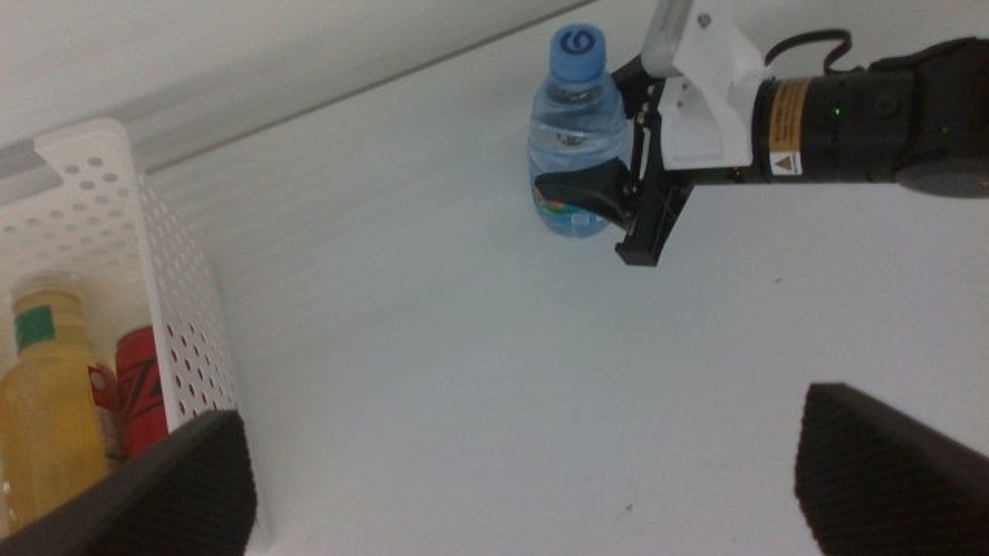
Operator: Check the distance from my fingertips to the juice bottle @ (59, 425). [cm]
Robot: 40.2
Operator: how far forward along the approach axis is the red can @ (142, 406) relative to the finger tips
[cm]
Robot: 26.6
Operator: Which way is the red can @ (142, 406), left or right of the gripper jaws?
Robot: left
